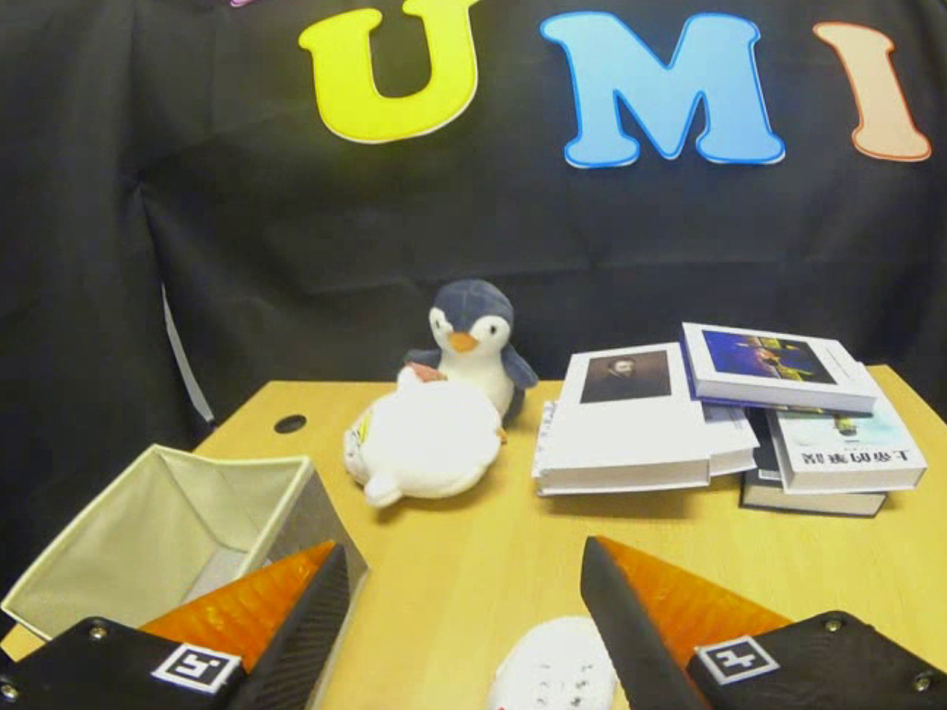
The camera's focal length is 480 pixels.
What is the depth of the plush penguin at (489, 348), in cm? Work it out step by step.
Real span: about 16.0 cm
Opposite edges: (429, 312), (537, 377)
Apparent span = sqrt((537 - 429)^2 + (377 - 312)^2) = 126 px
Depth = focal length * real span / apparent span = 480 * 16.0 / 126 = 61.0 cm
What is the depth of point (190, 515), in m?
0.413
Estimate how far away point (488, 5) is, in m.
0.549
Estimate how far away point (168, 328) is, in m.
1.013
